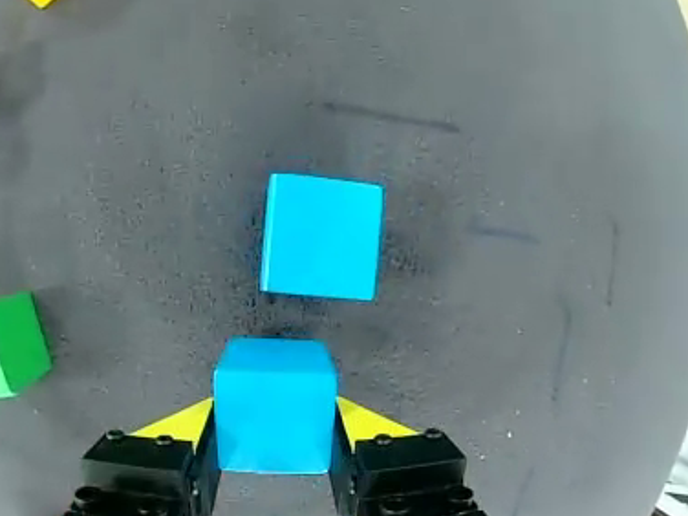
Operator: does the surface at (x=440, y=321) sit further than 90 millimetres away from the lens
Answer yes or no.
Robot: Yes.
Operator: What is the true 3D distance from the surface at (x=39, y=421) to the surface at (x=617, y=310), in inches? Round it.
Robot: About 10 inches.
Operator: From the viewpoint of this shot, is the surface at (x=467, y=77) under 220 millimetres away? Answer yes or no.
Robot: Yes.
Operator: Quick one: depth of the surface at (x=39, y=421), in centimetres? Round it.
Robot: About 10 centimetres.
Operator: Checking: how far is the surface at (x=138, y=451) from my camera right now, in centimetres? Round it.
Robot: About 6 centimetres.
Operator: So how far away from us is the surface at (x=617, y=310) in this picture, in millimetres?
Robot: About 160 millimetres.
